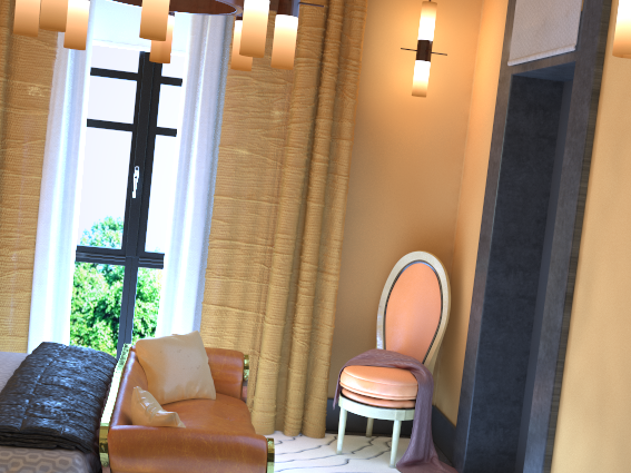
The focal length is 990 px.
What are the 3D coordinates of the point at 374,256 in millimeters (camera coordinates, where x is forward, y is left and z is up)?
(5898, -354, -120)

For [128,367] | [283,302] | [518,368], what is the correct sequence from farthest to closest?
[283,302], [518,368], [128,367]

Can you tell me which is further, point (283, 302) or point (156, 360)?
point (283, 302)

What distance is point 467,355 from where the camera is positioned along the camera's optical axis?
5.35 m

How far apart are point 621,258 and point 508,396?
1.73 metres

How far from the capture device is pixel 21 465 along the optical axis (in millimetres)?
3318

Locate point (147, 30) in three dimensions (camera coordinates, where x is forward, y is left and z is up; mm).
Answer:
(3263, 549, 674)

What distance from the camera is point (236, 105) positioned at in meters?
5.56

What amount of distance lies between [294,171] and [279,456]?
5.14 feet

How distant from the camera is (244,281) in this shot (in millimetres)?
5668

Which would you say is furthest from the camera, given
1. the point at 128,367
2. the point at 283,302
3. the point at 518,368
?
the point at 283,302

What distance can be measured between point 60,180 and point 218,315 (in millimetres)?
1151

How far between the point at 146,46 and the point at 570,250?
2.94 m

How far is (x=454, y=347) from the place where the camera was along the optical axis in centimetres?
574

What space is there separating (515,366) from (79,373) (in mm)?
2299

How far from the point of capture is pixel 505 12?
5400 millimetres

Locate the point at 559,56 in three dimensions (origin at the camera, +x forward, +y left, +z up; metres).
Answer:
(4.43, -1.10, 0.82)

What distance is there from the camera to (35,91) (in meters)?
5.41

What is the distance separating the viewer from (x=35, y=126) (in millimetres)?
5428

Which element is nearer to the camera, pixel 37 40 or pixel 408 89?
pixel 37 40

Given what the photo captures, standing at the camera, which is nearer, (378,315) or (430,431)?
(430,431)

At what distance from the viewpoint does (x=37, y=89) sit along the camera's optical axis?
5.41 m

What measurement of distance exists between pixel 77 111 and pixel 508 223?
2430mm
